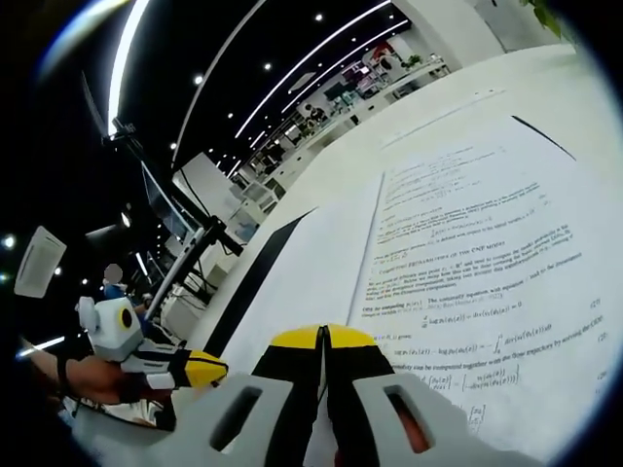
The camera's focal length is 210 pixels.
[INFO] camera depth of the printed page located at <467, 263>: 3.5 in.
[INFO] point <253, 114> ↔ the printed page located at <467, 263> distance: 231.3 in.
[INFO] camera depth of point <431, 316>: 3.4 in.
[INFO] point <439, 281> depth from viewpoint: 3.8 in.
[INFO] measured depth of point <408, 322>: 3.7 in.
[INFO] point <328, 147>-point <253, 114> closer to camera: Point <328, 147>.
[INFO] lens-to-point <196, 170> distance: 157.2 in.
